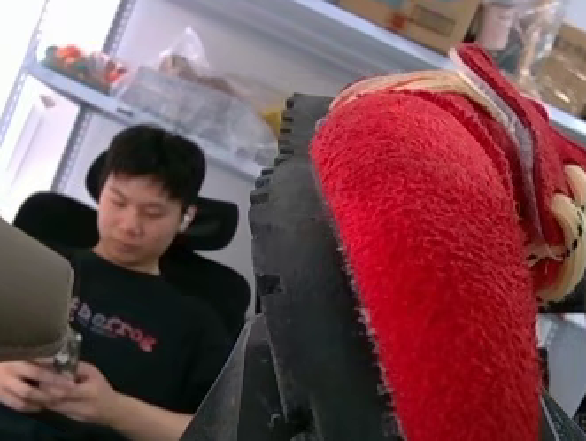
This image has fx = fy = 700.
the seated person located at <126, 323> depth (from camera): 45.2 inches
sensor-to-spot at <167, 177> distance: 47.4 inches
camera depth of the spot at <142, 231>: 47.1 inches
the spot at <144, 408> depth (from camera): 39.8 inches
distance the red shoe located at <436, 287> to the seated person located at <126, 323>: 44.8 inches
